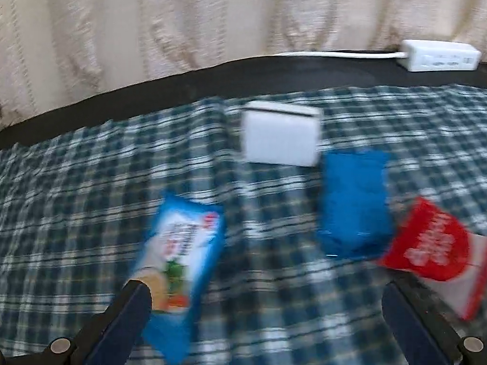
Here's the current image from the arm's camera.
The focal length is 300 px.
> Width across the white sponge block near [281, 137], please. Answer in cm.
Around 6.4cm, I'd say.
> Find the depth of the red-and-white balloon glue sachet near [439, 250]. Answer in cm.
It's about 17.0cm away.
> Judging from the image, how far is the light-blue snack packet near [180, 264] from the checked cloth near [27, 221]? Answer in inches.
Roughly 7.3in.
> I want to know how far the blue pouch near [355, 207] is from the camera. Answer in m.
Close to 0.195m.
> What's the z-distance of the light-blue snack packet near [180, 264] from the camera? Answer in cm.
About 17.0cm.
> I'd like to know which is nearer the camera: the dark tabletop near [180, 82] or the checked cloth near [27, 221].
Closer: the checked cloth
